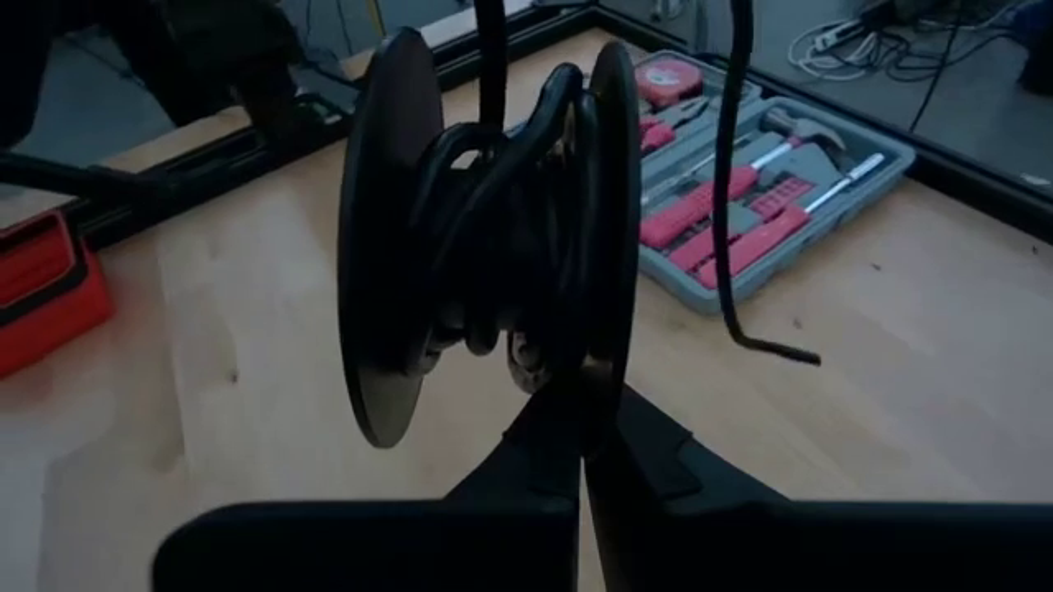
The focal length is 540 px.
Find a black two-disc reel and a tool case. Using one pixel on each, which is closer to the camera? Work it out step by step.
Black two-disc reel: pixel (491, 212), depth: about 9.4 cm
Tool case: pixel (802, 173), depth: about 38.1 cm
Comparison: 9.4 < 38.1
Closer to the camera: black two-disc reel
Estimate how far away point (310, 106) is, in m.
0.538
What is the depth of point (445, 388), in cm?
33.4
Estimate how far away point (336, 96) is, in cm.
54.3
